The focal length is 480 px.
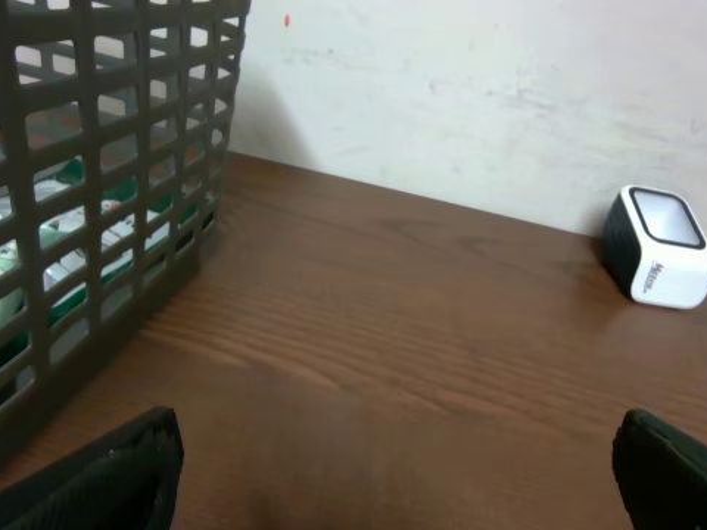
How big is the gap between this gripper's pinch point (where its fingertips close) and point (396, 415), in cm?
22.9

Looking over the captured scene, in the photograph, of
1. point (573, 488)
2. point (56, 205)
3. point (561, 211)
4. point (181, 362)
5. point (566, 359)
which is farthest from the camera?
point (561, 211)

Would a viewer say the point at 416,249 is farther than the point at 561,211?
No

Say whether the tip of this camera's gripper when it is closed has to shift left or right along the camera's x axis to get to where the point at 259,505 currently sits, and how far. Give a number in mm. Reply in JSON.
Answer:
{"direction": "left", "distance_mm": 56}

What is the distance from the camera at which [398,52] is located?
55.1cm

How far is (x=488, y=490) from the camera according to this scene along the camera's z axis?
0.900 feet

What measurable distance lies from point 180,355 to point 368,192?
344 millimetres

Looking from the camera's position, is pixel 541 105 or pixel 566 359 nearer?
pixel 566 359

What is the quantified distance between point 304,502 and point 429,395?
0.12 m

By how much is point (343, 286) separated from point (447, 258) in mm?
130

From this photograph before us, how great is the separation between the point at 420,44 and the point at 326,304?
1.088ft

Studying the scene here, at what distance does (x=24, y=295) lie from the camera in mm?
217

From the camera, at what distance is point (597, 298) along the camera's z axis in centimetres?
47.9

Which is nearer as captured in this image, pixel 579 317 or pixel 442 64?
pixel 579 317

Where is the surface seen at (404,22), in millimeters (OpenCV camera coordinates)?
(58, -273, 534)

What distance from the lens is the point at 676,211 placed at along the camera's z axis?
1.616 feet

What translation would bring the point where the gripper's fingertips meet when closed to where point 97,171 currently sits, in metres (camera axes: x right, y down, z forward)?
(-0.128, -0.078, 0.142)

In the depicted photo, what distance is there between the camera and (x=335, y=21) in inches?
21.63

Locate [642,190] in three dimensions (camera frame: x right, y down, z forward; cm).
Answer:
(33.7, -8.7, 52.5)

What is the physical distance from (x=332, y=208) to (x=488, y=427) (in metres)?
0.32

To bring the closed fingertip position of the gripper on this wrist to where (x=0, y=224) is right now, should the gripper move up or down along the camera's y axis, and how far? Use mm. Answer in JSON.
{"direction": "up", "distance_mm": 49}

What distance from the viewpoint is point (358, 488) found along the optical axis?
0.875ft

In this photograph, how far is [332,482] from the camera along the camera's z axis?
267 millimetres

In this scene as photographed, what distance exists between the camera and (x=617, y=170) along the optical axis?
1.824ft

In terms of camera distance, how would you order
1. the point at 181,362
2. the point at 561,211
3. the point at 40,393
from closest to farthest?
the point at 40,393 → the point at 181,362 → the point at 561,211

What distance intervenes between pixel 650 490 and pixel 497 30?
54.3cm

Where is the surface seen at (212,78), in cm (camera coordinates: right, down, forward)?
(-8.9, -12.0, 31.7)
